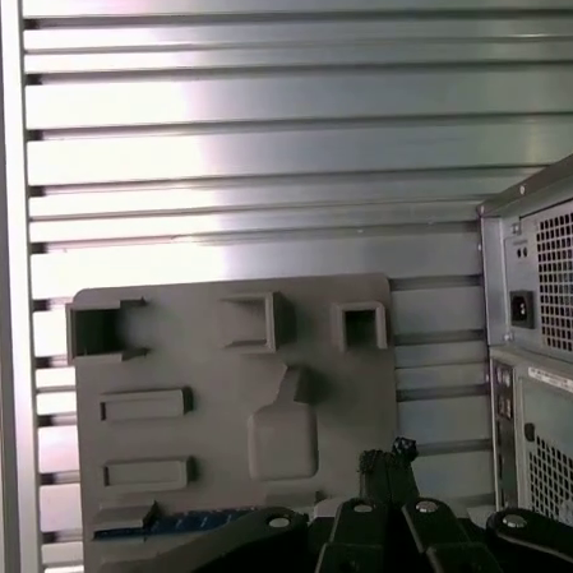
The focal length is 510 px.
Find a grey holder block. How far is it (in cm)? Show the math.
Position in the image: (282, 431)
Edges: (247, 425), (315, 422)
Size in the image = √((315 − 247)² + (425 − 422)²) = 68 px
Real size ≈ 2.8 cm
Depth = focal length × real size ÷ size in the image = 510 × 2.8 ÷ 68 = 21.0 cm
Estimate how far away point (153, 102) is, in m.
0.357
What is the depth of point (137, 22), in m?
0.359
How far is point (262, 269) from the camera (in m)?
0.357
